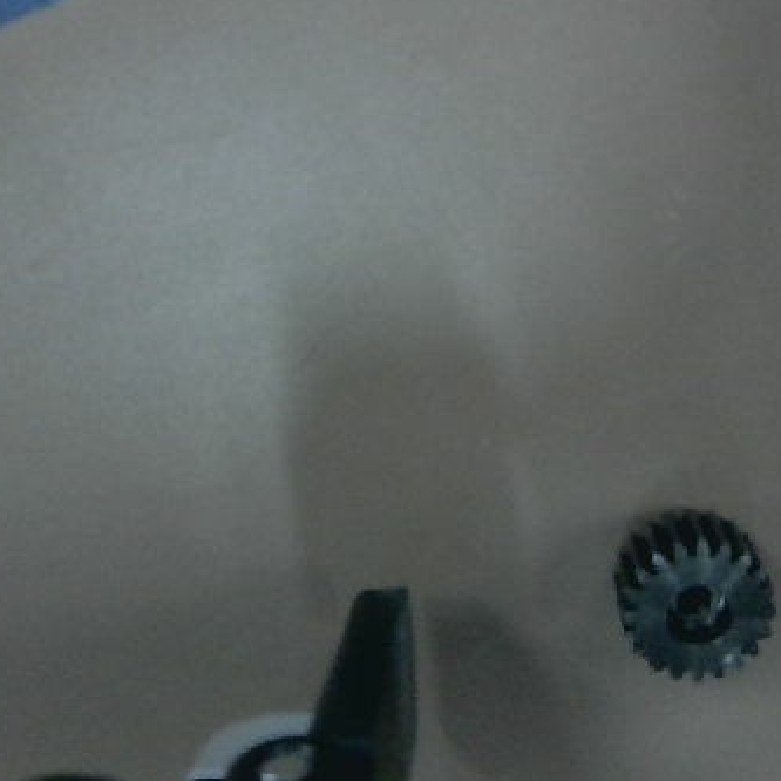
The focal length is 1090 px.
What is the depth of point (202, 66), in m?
0.15
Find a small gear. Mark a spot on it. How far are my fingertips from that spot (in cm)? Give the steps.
Where the fingertips would meet: pixel (623, 640), depth ≈ 16.0 cm
Small gear: pixel (690, 580), depth ≈ 15.9 cm
Forward = object depth - fingertip depth = 15.9 - 16.0 = -0.1 cm
Right of the fingertips ≈ 1.0 cm
Down from the fingertips ≈ -0.9 cm
Distance = √(forward² + right² + down²) = √((-0.1)² + 1.0² + (-0.9)²) = 1.3 cm
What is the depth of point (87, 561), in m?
0.16
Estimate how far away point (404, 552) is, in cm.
16.2
